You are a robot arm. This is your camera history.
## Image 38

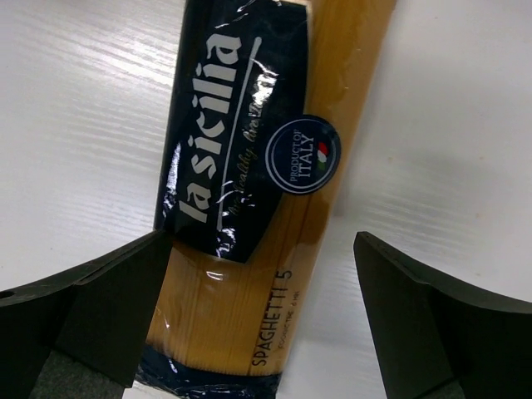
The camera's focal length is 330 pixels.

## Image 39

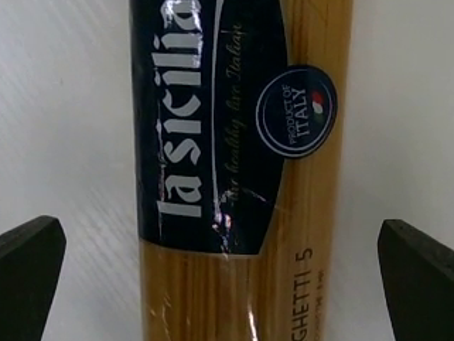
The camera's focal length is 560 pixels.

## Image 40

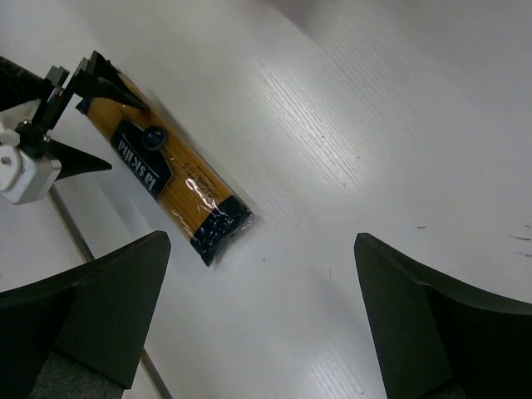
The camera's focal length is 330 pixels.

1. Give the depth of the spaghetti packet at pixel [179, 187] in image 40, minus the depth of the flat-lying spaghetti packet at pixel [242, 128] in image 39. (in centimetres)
18 centimetres
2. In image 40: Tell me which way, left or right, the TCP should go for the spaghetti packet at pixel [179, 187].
left
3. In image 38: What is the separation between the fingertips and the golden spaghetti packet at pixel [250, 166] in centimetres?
4 centimetres
